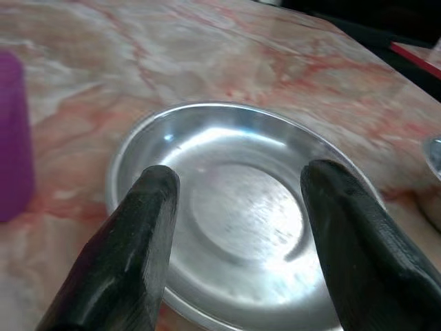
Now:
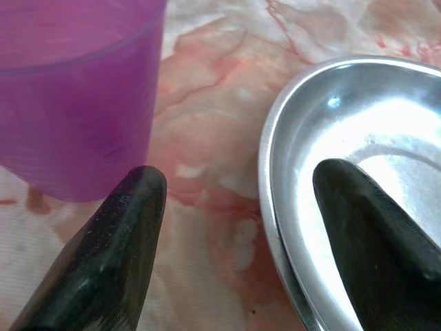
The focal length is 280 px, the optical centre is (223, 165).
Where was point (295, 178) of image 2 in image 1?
hidden
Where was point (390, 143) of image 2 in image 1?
[227, 157]
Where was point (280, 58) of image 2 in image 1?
[148, 109]
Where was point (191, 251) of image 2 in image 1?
[64, 249]
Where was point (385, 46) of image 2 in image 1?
[232, 95]
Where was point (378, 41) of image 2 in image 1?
[227, 92]
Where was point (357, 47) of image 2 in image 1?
[210, 97]
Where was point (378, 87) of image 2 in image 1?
[212, 120]
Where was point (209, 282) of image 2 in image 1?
hidden
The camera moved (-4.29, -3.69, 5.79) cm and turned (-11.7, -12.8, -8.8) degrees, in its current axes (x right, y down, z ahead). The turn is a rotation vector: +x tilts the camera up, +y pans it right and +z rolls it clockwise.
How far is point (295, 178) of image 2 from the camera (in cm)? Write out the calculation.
Match in image 1: hidden, so can't triangulate
Estimated depth ~ 14.2 cm
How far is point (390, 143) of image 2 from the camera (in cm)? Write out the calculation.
Match in image 1: (227, 157)
Lens distortion: small
Without the rotation = (227, 157) rotated by (11.7, 12.8, 8.8) degrees = (298, 103)
Disparity in x = 298 - 390 = -92 px
Pixels from centre = 298 - 223 = 75 px
Depth = (focal length * move right - pixels from centre * move ahead) / disparity = (280 * (-4.29) - 75 * 5.79) / (-92) = (-1201.2 - 434.25) / (-92) = -1635.45 / (-92) = 17.8 cm
